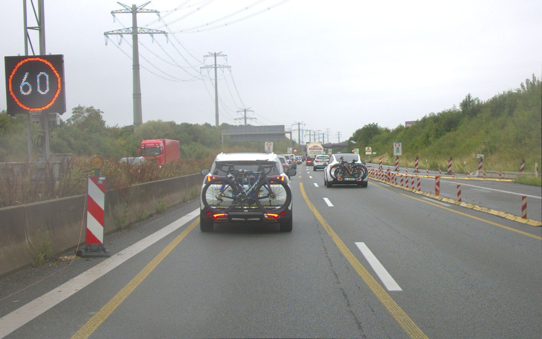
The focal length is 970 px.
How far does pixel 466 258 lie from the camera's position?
14.3 meters

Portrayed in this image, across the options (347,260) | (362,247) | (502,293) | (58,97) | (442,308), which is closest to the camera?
(442,308)

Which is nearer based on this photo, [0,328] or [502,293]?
[0,328]

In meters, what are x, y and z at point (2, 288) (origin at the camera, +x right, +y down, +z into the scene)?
(-2.99, 1.37, 10.87)

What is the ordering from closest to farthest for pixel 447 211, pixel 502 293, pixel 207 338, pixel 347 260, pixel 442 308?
pixel 207 338
pixel 442 308
pixel 502 293
pixel 347 260
pixel 447 211

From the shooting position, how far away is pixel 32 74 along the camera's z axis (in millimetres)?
18598

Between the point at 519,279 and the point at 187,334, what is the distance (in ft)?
17.3

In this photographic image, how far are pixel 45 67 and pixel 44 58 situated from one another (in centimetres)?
21

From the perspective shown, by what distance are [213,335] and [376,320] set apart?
163cm

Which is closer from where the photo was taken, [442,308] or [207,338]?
[207,338]

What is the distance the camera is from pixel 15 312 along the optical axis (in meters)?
9.40

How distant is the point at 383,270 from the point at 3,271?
4878mm

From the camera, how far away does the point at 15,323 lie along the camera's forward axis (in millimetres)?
8757

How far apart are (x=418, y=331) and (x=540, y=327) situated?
3.79 feet

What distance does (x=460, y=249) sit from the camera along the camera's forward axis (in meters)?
15.6

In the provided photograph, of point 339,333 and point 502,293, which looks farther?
point 502,293

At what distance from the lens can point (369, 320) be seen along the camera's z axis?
896cm

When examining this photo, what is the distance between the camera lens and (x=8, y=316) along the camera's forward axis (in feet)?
30.1

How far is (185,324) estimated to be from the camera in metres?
8.72

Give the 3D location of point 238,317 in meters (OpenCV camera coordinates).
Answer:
(-0.29, 1.41, 9.12)

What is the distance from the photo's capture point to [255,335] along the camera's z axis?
822 cm

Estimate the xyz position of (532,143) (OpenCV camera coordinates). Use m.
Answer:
(21.33, -1.80, 78.44)

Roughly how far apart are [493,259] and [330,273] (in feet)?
9.57
